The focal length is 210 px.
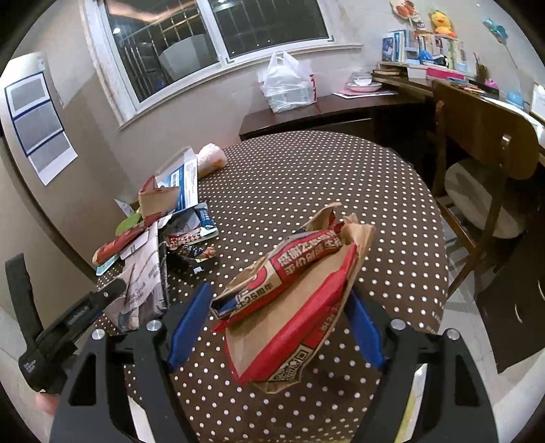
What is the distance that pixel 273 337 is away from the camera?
0.286 ft

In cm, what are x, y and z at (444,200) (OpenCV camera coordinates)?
(77.0, -12.7, 71.3)

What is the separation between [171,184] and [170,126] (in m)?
1.055

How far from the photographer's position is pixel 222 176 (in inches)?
15.50

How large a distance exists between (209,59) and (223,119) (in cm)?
45.8

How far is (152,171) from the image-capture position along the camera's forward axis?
1.284m

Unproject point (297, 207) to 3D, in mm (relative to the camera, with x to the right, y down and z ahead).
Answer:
(30, -26, 262)

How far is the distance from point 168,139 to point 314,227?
1361 mm

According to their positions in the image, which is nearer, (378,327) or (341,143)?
(378,327)

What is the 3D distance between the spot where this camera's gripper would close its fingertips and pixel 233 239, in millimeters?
136

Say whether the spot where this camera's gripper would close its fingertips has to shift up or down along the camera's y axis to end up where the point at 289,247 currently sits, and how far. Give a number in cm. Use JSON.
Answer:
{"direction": "up", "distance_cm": 2.6}

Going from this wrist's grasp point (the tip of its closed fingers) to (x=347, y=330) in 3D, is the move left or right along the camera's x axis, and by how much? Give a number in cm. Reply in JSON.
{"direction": "right", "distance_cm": 5.5}

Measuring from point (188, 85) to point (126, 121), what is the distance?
1.618ft

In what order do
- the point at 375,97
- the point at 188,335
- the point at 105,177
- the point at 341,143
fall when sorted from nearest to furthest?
1. the point at 188,335
2. the point at 341,143
3. the point at 375,97
4. the point at 105,177

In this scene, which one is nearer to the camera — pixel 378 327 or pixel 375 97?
pixel 378 327

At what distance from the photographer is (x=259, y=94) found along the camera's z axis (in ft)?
3.351

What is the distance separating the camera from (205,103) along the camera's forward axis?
1.030m

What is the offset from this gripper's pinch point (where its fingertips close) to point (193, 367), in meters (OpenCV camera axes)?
(-0.072, 0.086, 0.016)

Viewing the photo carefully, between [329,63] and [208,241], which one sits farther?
[329,63]

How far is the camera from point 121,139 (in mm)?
1075

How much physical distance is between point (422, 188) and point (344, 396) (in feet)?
0.820

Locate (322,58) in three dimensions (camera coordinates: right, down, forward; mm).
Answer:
(275, -964, 878)

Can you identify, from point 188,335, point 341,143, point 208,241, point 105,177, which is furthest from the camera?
point 105,177

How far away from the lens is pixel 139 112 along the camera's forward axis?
3.209ft

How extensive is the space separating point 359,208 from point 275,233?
10.3 centimetres

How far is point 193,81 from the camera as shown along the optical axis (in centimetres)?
94.8

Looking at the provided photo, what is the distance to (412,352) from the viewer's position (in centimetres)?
5.1
